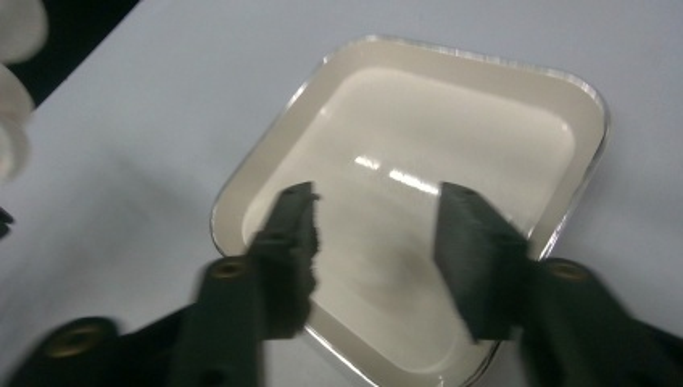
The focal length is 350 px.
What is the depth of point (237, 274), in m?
0.069
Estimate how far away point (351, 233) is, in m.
0.173
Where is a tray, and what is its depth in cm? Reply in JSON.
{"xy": [484, 121], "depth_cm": 17.4}
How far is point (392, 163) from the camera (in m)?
0.183
